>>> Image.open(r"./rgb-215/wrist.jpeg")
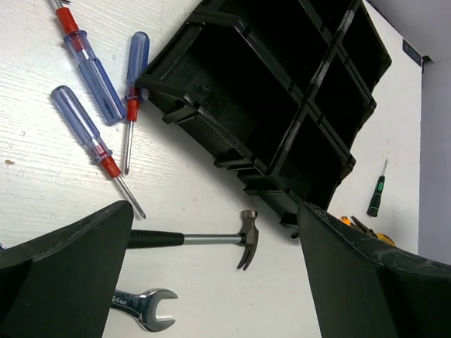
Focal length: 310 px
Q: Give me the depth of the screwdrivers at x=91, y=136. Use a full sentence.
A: From where the picture was taken, the screwdrivers at x=91, y=136 are about 30.7 centimeters away.
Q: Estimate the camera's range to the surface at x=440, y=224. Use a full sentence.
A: In camera coordinates, the surface at x=440, y=224 has a depth of 78.3 centimeters.
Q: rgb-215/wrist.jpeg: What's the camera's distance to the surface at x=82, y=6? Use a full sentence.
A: The distance between the lens and the surface at x=82, y=6 is 32.3 centimeters.
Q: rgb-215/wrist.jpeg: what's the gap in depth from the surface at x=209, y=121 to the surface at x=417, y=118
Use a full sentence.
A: The extra depth of the surface at x=417, y=118 over the surface at x=209, y=121 is 46.9 centimeters.
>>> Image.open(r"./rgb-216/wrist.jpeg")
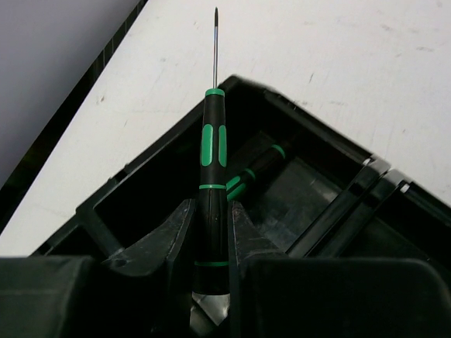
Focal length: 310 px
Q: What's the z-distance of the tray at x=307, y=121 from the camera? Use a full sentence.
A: The camera's distance to the tray at x=307, y=121 comes out to 23.4 centimeters.
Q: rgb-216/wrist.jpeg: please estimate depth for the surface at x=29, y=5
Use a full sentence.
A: The estimated depth of the surface at x=29, y=5 from the camera is 29.2 centimeters.
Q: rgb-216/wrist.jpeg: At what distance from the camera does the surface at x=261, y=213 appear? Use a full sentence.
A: Along the camera's viewing axis, the surface at x=261, y=213 is 24.9 centimeters out.
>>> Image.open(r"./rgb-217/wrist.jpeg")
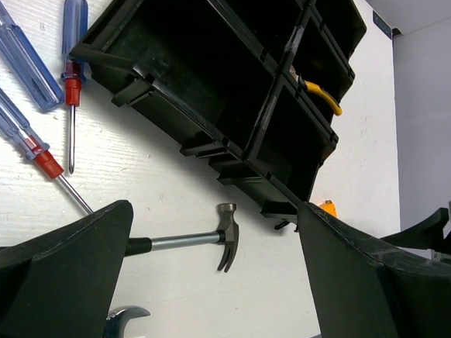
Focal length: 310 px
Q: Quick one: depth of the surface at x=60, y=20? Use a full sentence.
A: The camera sees the surface at x=60, y=20 at a depth of 27.7 centimeters.
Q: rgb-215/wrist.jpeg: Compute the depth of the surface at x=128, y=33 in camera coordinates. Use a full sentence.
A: The surface at x=128, y=33 is at a depth of 35.1 centimeters.
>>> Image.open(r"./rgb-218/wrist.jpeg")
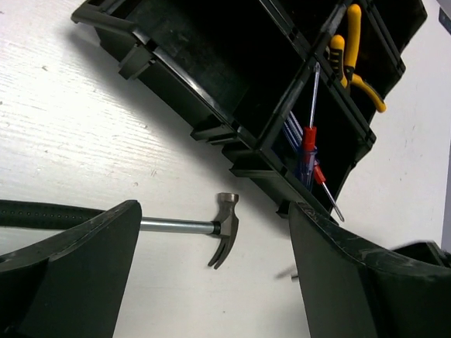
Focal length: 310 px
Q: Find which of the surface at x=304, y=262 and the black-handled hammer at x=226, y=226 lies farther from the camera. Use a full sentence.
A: In terms of distance to the camera, between the surface at x=304, y=262 and the black-handled hammer at x=226, y=226 the larger belongs to the black-handled hammer at x=226, y=226.
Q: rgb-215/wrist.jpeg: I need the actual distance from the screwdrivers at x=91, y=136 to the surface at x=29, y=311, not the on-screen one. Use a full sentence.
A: The distance of the screwdrivers at x=91, y=136 from the surface at x=29, y=311 is about 25.9 centimeters.
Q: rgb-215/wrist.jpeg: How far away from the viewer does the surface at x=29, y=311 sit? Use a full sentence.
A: The estimated depth of the surface at x=29, y=311 from the camera is 7.4 centimeters.
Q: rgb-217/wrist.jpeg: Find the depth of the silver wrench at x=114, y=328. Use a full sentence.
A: From where the picture was taken, the silver wrench at x=114, y=328 is about 27.7 centimeters away.
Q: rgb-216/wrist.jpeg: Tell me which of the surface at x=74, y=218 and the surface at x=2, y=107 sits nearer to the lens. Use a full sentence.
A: Between the surface at x=74, y=218 and the surface at x=2, y=107, the lens is nearest to the surface at x=74, y=218.
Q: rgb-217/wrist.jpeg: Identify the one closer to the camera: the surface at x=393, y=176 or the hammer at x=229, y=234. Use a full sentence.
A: Of the surface at x=393, y=176 and the hammer at x=229, y=234, the camera is closer to the hammer at x=229, y=234.
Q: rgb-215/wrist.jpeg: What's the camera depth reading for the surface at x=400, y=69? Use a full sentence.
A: Measured from the camera, the surface at x=400, y=69 is 75.0 centimeters away.
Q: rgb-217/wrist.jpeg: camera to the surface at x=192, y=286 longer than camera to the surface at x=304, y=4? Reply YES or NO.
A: NO
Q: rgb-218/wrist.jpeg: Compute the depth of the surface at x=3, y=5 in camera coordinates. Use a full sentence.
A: The estimated depth of the surface at x=3, y=5 from the camera is 23.1 centimeters.
